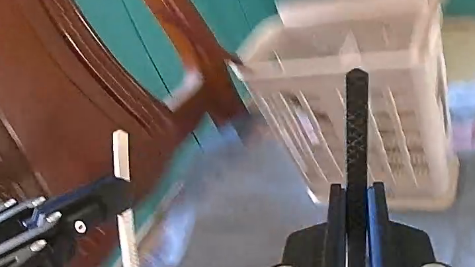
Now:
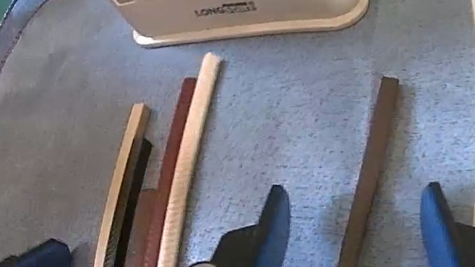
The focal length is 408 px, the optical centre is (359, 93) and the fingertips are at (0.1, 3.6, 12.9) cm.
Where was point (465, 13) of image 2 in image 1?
out of view
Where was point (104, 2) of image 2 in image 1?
[288, 168]
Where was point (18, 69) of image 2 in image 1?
[219, 201]
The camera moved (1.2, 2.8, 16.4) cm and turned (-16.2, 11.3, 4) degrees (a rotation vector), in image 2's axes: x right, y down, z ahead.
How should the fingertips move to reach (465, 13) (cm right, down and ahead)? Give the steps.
In image 1: out of view, so can't triangulate
Estimated depth ~ 16.8 cm
Right of the camera ~ 4.5 cm
Down from the camera ~ -3.4 cm
From the fingertips = (right, down, depth) - fingertips = (4.5, -3.4, 16.8) - (0.1, 3.6, 12.9) = (4.4, -7.0, 3.9) cm
If I closed now, would that point be between the fingertips? no
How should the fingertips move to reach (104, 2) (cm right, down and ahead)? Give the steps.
In image 1: (288, 168)
Lens distortion: too large to triangulate
Estimated depth ~ 22.8 cm
Right of the camera ~ -16.9 cm
Down from the camera ~ -6.0 cm
From the fingertips = (right, down, depth) - fingertips = (-16.9, -6.0, 22.8) - (0.1, 3.6, 12.9) = (-17.0, -9.6, 9.9) cm
If I closed now, would that point be between the fingertips? no
